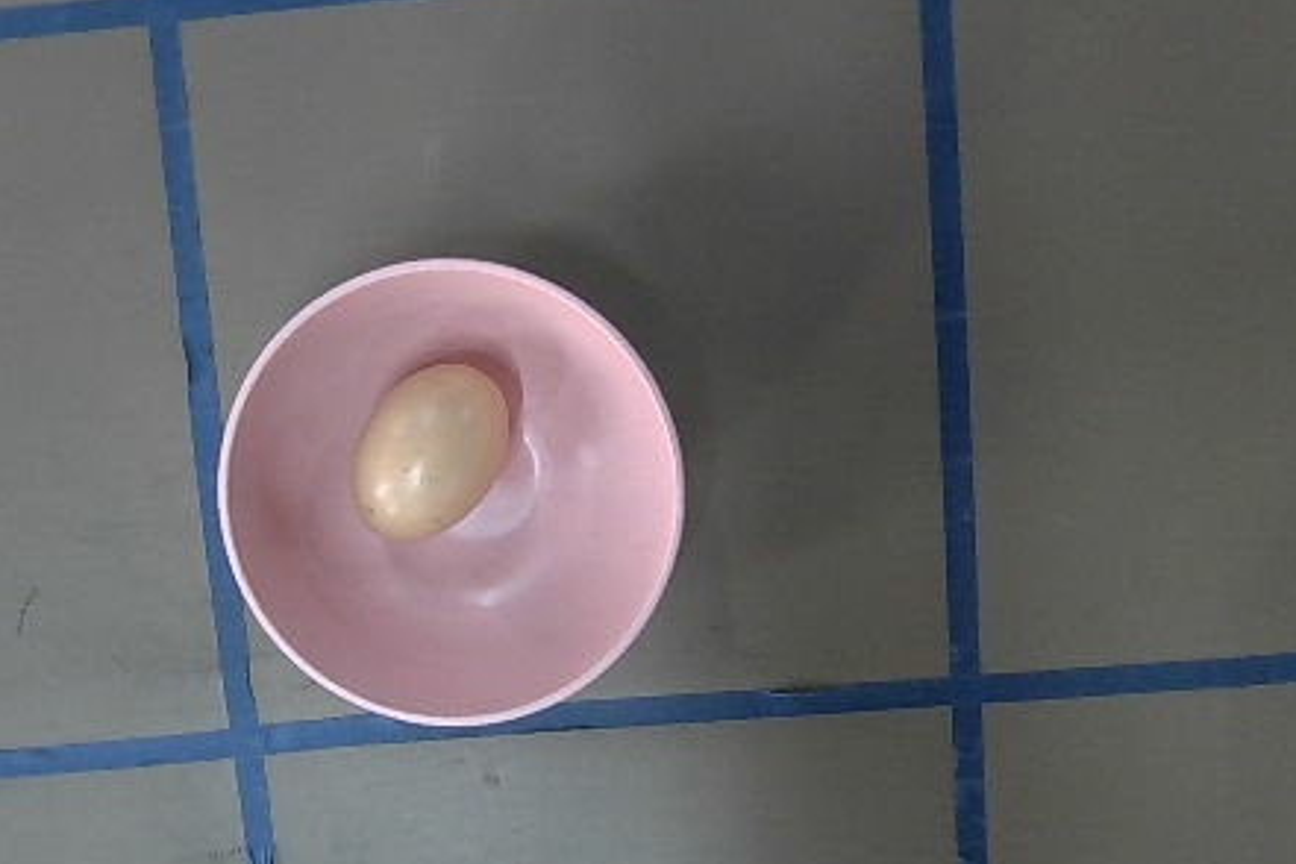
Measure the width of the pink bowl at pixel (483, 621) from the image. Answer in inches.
I'd put it at 5.2 in.
